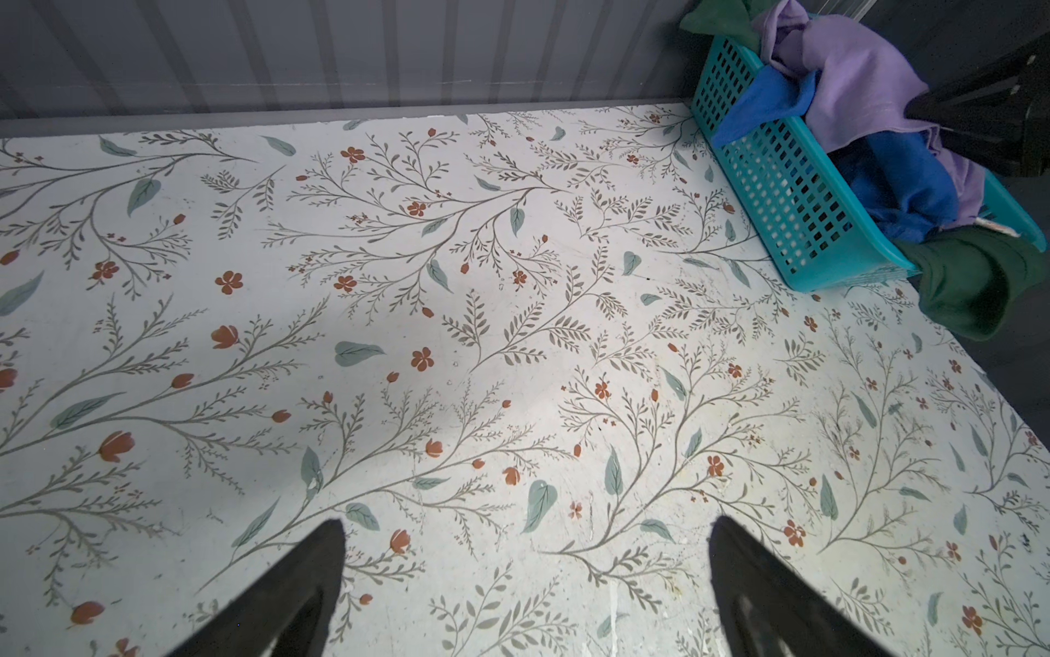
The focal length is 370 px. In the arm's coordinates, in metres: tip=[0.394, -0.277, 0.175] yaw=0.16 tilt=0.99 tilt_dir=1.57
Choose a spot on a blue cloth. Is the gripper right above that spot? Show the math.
Blue cloth: pixel (902, 185)
Where the gripper would land: (462, 546)
Offset right in the image ≈ 0.339 m
Offset up in the image ≈ 0.243 m
Image right, in the arm's axes = (cos(yaw), sin(yaw)) = (cos(0.16), sin(0.16)) = (0.987, 0.159)
Image up, in the arm's axes = (-sin(yaw), cos(yaw)) = (-0.159, 0.987)
Move = offset right × image right + offset up × image up = 0.339 × (0.987, 0.159) + 0.243 × (-0.159, 0.987) = (0.296, 0.294) m
New position = tip + move = (0.394, -0.277) + (0.296, 0.294) = (0.690, 0.017) m
Length of the move = √(0.296² + 0.294²) = 0.417 m
Lined up (within 0.02 m)? 0.417 ≥ 0.02, so no
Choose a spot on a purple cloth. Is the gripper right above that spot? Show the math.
Purple cloth: pixel (869, 85)
Where the gripper would land: (462, 546)
Offset right in the image ≈ 0.307 m
Offset up in the image ≈ 0.316 m
Image right, in the arm's axes = (cos(yaw), sin(yaw)) = (cos(0.16), sin(0.16)) = (0.987, 0.159)
Image up, in the arm's axes = (-sin(yaw), cos(yaw)) = (-0.159, 0.987)
Move = offset right × image right + offset up × image up = 0.307 × (0.987, 0.159) + 0.316 × (-0.159, 0.987) = (0.253, 0.361) m
New position = tip + move = (0.394, -0.277) + (0.253, 0.361) = (0.647, 0.084) m
Length of the move = √(0.253² + 0.361²) = 0.441 m
Lined up (within 0.02 m)? 0.441 ≥ 0.02, so no
